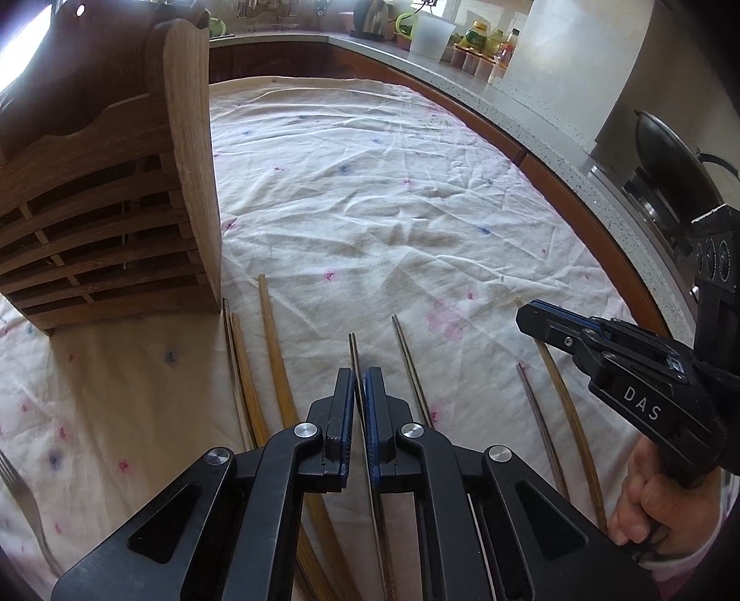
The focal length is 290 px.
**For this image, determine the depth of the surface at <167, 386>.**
11.5 centimeters.

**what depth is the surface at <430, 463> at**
6.3 centimeters.

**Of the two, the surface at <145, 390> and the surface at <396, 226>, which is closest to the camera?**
The surface at <145, 390>.

